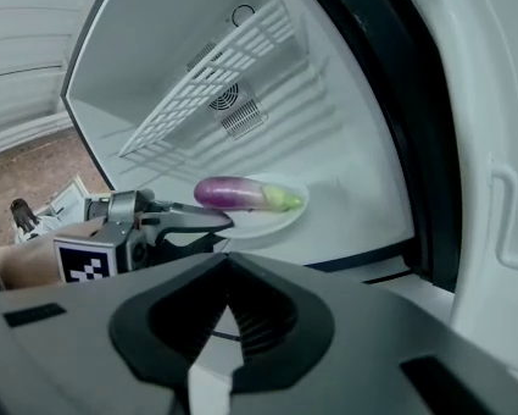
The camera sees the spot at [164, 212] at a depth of 20 cm.
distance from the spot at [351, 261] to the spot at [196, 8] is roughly 44 cm
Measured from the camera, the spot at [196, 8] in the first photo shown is 18 cm away.
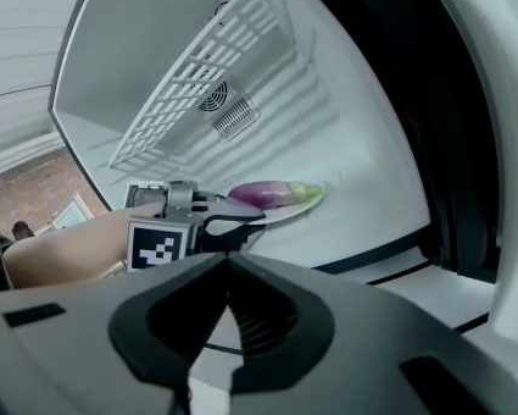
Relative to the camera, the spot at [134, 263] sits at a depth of 15 cm.
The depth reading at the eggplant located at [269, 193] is 28 cm.
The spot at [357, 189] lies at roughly 23 cm from the camera.
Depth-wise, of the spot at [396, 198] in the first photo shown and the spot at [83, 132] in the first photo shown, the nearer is the spot at [396, 198] in the first photo shown.
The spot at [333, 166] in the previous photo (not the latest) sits 34 cm from the camera.
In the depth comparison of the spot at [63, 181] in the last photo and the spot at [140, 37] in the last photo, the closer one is the spot at [140, 37] in the last photo.
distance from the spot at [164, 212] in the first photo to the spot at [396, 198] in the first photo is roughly 25 cm
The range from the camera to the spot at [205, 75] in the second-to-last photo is 19 cm.
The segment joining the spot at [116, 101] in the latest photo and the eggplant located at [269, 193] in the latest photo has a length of 37 cm.
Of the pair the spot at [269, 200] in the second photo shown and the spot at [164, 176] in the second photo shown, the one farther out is the spot at [164, 176] in the second photo shown.
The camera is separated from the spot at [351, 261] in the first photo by 21 cm.
